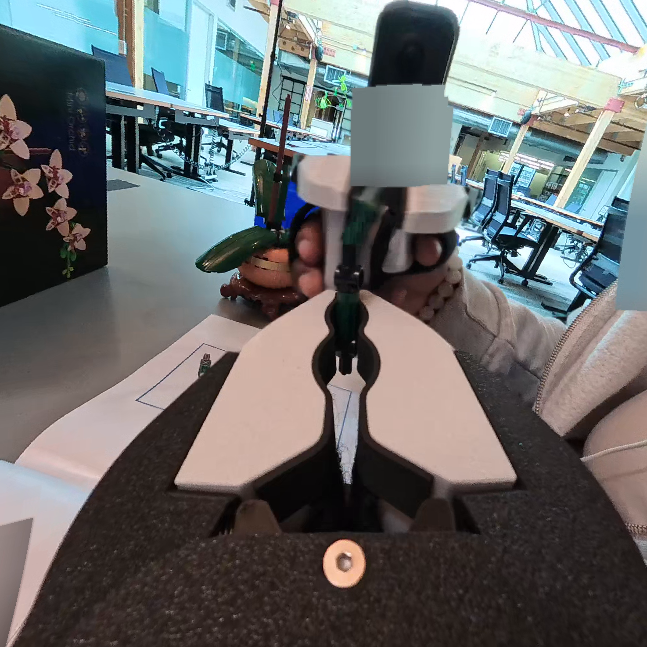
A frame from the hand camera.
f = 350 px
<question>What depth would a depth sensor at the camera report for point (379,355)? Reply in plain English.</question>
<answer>Roughly 0.094 m from the viewpoint.</answer>
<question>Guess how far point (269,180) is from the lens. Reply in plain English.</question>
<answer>About 0.362 m.</answer>
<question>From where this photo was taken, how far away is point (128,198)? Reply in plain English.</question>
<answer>I'd estimate 0.634 m.</answer>
